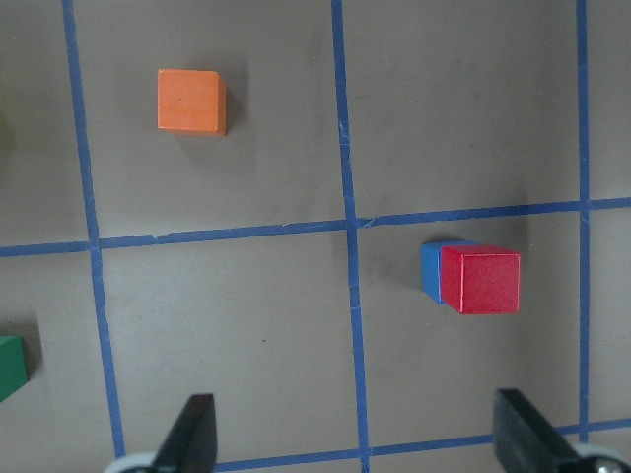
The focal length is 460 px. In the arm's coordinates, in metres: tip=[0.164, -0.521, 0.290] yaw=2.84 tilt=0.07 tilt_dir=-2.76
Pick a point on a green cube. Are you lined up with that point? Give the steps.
Green cube: at (14, 378)
Spot straight below the gripper: (315, 280)
Error right in the picture ≈ -0.280 m
Error up in the picture ≈ -0.082 m
Picture right, in the arm's axes = (cos(yaw), sin(yaw)) = (cos(2.84), sin(2.84)) = (-0.955, 0.297)
Picture up, in the arm's axes = (-sin(yaw), cos(yaw)) = (-0.297, -0.955)
Move = error right * picture right + error up * picture up = -0.280 * (-0.955, 0.297) + (-0.082) * (-0.297, -0.955) = (0.292, -0.005) m
New position = tip + move = (0.164, -0.521) + (0.292, -0.005) = (0.456, -0.526) m
Distance to move = sqrt(0.292^2 + (-0.005)^2) = 0.292 m
Lined up (within 0.02 m)? 0.292 >= 0.02, so no
